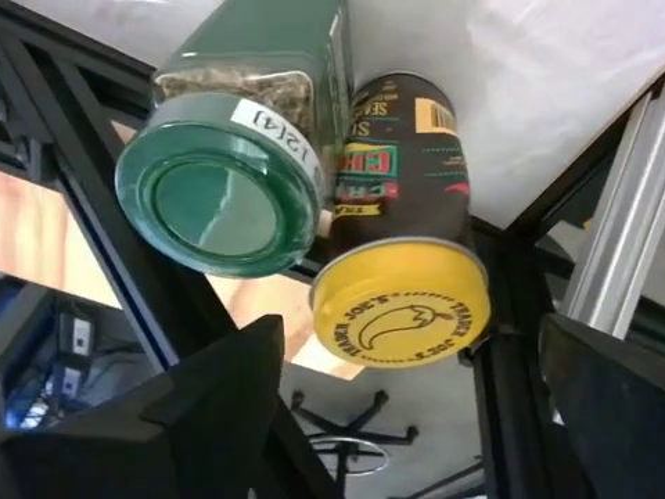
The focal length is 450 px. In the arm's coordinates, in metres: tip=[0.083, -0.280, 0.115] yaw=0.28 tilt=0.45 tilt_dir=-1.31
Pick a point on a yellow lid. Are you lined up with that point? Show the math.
Yellow lid: at (401, 297)
Going straight down, the gripper lands at: (412, 306)
Offset right in the picture ≈ -0.003 m
Offset up in the picture ≈ 0.004 m
Picture right, in the arm's axes = (cos(yaw), sin(yaw)) = (cos(0.28), sin(0.28)) = (0.961, 0.276)
Picture up, in the arm's axes = (-sin(yaw), cos(yaw)) = (-0.276, 0.961)
Move = offset right × picture right + offset up × picture up = -0.003 × (0.961, 0.276) + 0.004 × (-0.276, 0.961) = (-0.004, 0.003) m
Target = tip + move = (0.083, -0.280) + (-0.004, 0.003) = (0.079, -0.277) m
Length of the move = √((-0.004)² + 0.003²) = 0.005 m
Lined up (within 0.02 m)? 0.005 < 0.02, so yes
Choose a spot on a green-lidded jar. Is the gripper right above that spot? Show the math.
Green-lidded jar: at (227, 165)
Going straight down, the gripper lands at: (412, 306)
Offset right in the picture ≈ -0.042 m
Offset up in the picture ≈ 0.036 m
Picture right, in the arm's axes = (cos(yaw), sin(yaw)) = (cos(0.28), sin(0.28)) = (0.961, 0.276)
Picture up, in the arm's axes = (-sin(yaw), cos(yaw)) = (-0.276, 0.961)
Move = offset right × picture right + offset up × picture up = -0.042 × (0.961, 0.276) + 0.036 × (-0.276, 0.961) = (-0.050, 0.023) m
Target = tip + move = (0.083, -0.280) + (-0.050, 0.023) = (0.033, -0.257) m
Length of the move = √((-0.050)² + 0.023²) = 0.055 m
Lined up (within 0.02 m)? 0.055 ≥ 0.02, so no
